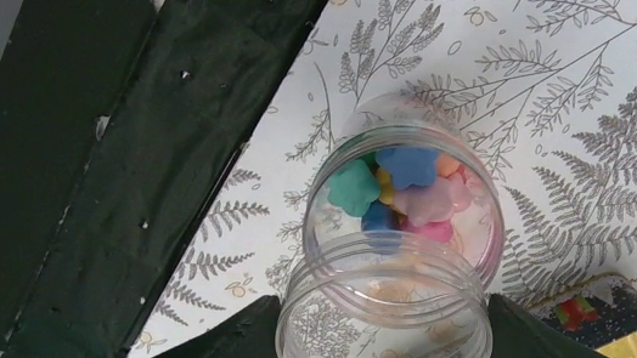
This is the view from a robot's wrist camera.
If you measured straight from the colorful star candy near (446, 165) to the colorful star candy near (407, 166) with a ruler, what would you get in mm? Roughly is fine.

16 mm

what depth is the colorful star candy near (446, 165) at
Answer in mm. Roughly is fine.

188 mm

